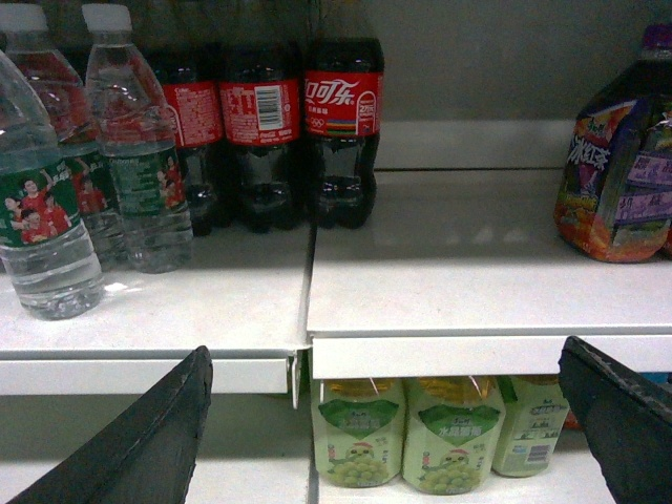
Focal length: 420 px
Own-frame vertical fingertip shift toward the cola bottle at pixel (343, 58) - up
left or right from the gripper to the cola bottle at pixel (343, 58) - left
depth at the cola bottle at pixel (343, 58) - 15.4 inches
